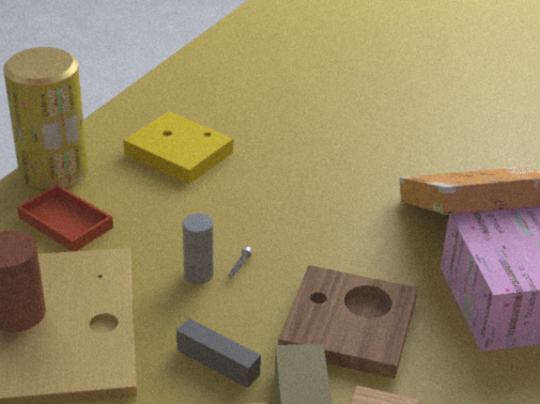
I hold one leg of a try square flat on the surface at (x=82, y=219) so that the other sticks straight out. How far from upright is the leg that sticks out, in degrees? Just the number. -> 0
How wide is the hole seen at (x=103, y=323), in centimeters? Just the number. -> 2.3
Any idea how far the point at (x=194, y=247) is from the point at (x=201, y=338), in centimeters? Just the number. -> 8.9
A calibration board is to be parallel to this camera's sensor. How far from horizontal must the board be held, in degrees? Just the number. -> 53
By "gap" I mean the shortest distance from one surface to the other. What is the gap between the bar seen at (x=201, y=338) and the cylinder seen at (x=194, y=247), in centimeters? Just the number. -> 6.4
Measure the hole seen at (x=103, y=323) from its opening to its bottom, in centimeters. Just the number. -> 0.6
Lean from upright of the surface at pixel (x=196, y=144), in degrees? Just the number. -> 90
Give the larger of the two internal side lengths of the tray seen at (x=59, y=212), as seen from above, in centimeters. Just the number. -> 7.0
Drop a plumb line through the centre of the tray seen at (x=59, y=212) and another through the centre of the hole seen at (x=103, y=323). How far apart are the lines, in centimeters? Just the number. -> 15.1
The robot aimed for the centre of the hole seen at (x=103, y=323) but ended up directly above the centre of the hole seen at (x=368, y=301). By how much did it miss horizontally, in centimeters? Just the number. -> 21.4
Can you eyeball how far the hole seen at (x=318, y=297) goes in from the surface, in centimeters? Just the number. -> 1.1
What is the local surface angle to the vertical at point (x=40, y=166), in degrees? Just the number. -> 0
